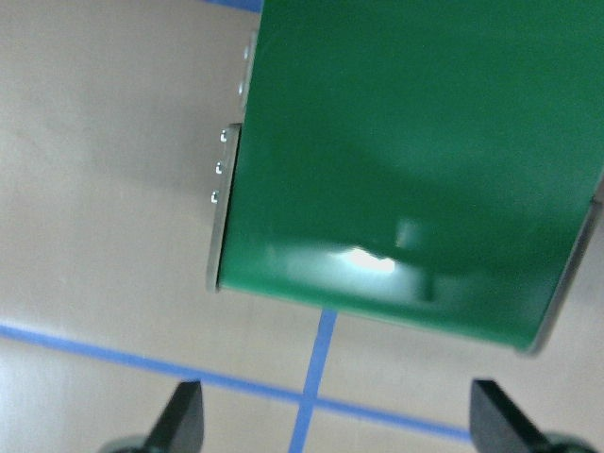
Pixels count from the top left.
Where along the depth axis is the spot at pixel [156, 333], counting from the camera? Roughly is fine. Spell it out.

thirty centimetres

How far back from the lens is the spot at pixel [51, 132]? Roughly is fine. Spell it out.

twenty-six centimetres

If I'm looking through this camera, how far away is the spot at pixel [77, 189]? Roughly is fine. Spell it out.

twenty-seven centimetres

